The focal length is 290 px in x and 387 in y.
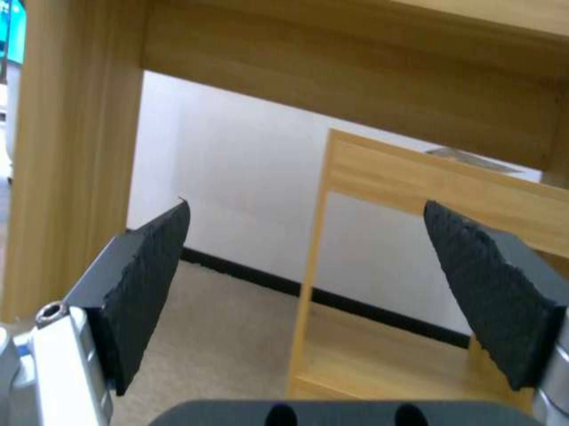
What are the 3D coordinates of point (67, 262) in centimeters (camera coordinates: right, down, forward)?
(-62.0, 10.4, 80.3)

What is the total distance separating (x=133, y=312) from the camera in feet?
0.269

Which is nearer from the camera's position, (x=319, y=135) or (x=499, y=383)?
(x=499, y=383)

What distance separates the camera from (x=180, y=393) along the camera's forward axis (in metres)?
0.623

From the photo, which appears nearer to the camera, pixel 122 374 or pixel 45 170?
pixel 122 374

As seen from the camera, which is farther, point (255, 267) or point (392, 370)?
point (255, 267)

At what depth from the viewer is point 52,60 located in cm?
65.9

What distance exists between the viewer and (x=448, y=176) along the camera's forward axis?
531mm

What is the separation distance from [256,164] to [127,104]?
512mm

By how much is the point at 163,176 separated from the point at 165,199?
79 millimetres

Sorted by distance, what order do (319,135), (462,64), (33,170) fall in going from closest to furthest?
(33,170) → (462,64) → (319,135)

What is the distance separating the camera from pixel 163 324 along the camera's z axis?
0.827m

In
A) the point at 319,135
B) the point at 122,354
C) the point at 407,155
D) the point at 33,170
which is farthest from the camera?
the point at 319,135

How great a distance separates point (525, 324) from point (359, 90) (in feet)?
2.892

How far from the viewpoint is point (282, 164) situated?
1228 mm

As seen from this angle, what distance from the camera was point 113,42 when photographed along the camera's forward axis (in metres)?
0.827

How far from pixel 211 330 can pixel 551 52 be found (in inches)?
41.20

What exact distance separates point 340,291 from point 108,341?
1.213 meters

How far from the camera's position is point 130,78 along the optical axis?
0.923 meters

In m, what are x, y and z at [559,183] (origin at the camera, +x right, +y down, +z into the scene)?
(0.756, -0.062, 0.775)

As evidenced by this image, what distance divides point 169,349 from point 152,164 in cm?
76.3

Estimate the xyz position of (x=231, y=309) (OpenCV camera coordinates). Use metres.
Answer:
(-0.191, 0.255, 1.008)

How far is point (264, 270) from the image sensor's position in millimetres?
1265
